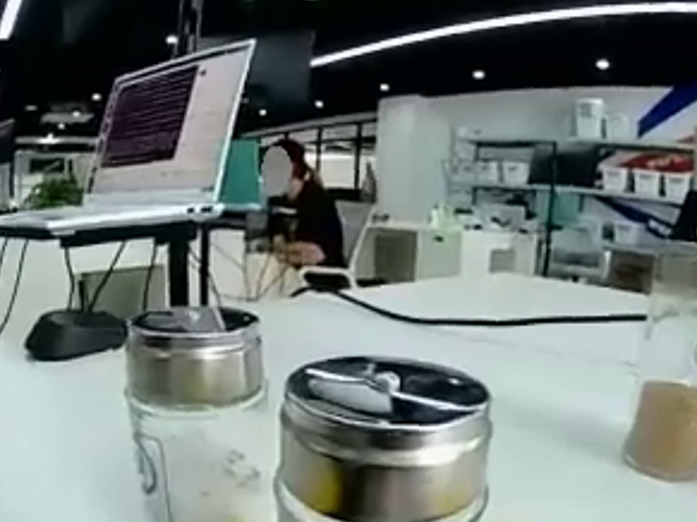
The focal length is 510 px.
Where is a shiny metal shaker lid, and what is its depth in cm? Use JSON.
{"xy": [384, 436], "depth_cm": 8.2}
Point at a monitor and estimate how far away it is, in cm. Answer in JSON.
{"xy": [171, 113], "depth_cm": 66.2}
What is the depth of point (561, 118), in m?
4.93
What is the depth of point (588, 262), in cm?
378.4
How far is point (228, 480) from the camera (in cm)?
14.7
